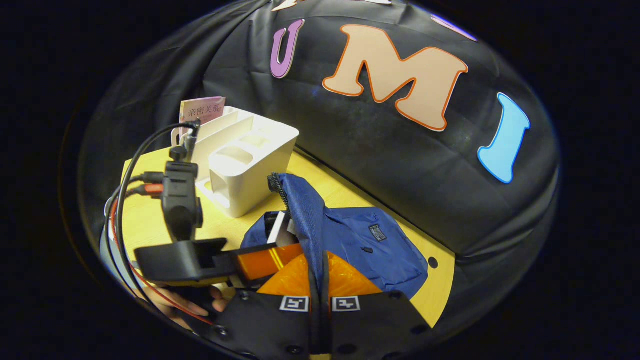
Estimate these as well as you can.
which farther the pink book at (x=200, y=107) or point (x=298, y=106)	point (x=298, y=106)
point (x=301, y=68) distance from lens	0.40m
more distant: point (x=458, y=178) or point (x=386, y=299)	point (x=458, y=178)
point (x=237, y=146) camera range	0.31m
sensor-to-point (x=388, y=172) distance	0.46m
